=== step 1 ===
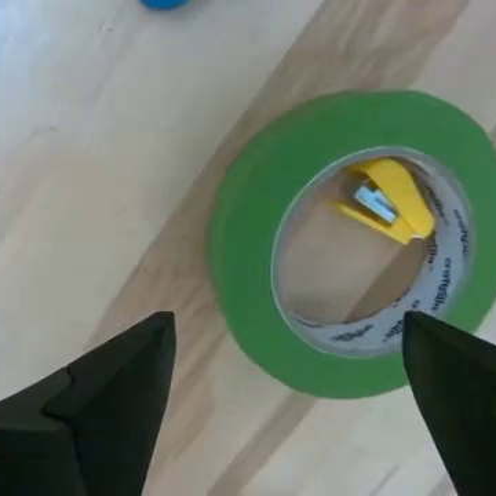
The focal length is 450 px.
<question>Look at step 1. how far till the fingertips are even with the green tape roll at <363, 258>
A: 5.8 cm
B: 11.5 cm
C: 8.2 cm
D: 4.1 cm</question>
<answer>C</answer>
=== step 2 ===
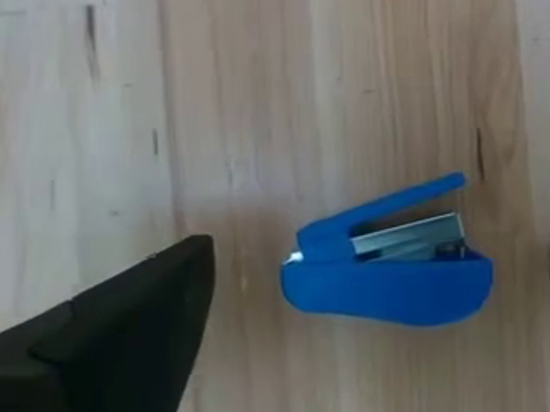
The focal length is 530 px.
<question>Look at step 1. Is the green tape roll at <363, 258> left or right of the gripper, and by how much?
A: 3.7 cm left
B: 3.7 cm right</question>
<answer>B</answer>
